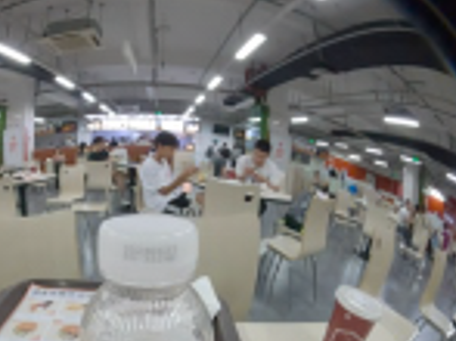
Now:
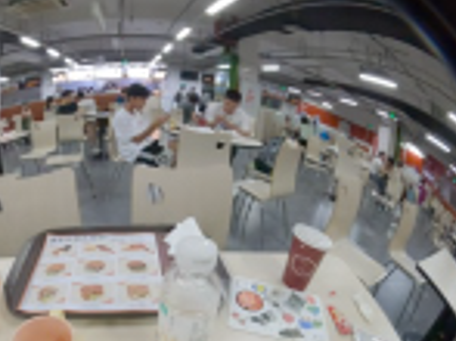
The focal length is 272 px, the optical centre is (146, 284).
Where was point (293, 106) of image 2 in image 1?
[321, 161]
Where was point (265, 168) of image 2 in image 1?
[294, 224]
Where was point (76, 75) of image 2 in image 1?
[110, 124]
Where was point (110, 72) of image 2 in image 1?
[144, 124]
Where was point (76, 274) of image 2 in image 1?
[46, 338]
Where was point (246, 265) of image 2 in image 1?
[271, 340]
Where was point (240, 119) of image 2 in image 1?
[269, 172]
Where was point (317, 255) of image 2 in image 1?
[365, 328]
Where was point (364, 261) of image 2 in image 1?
[397, 322]
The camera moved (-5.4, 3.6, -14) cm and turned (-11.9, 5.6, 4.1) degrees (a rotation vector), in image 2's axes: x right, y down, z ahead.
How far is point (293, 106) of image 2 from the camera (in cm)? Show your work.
Match in image 1: (321, 161)
Lens distortion: too large to triangulate
Depth by eye: about 552.9 cm
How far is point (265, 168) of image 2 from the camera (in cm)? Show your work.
Match in image 1: (294, 224)
Lens distortion: too large to triangulate
Depth by eye: about 232.2 cm
